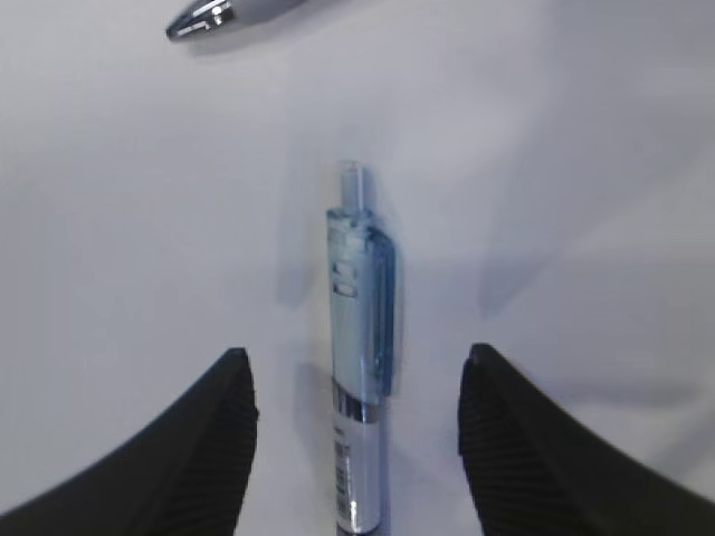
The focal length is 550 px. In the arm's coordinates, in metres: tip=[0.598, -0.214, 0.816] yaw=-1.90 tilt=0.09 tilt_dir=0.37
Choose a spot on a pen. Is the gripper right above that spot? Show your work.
Pen: pixel (361, 251)
Spot straight below the gripper: (355, 341)
Error right in the image ≈ 0.001 m
Error up in the image ≈ 0.022 m
Image right, in the arm's axes = (cos(yaw), sin(yaw)) = (cos(-1.90), sin(-1.90)) = (-0.323, -0.946)
Image up, in the arm's axes = (-sin(yaw), cos(yaw)) = (0.946, -0.323)
Move = error right × image right + error up × image up = 0.001 × (-0.323, -0.946) + 0.022 × (0.946, -0.323) = (0.020, -0.008) m
New position = tip + move = (0.598, -0.214) + (0.020, -0.008) = (0.618, -0.222) m
Distance to move = √(0.020² + (-0.008)²) = 0.022 m
Lined up (within 0.02 m)? 0.022 ≥ 0.02, so no
